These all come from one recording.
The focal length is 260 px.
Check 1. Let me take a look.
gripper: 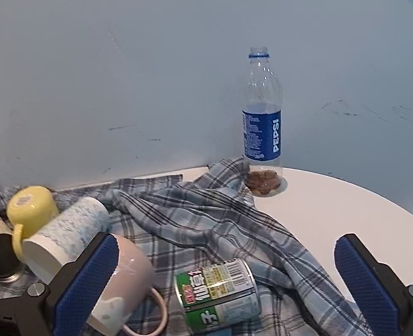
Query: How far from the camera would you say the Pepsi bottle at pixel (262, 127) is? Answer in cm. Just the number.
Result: 37.8
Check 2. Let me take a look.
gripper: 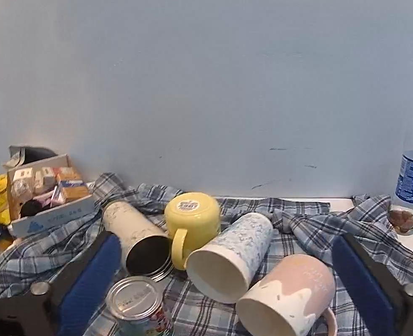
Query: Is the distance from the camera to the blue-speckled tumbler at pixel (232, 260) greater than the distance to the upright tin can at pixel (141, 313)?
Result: yes
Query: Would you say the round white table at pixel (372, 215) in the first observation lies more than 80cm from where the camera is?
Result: no
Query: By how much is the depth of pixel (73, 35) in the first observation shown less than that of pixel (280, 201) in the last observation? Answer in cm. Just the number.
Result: 13.3
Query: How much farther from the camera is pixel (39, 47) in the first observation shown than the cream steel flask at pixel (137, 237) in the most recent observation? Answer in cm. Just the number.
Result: 5.0
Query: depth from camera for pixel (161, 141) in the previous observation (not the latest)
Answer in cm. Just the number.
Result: 51.6
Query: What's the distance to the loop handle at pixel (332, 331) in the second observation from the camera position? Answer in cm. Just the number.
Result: 23.2
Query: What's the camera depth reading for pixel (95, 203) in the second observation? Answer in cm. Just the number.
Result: 49.9
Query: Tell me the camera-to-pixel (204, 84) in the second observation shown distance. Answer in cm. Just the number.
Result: 49.2
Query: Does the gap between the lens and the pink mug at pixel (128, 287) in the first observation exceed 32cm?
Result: no
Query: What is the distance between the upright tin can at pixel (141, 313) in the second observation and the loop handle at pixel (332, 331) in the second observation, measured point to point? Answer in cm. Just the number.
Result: 21.6
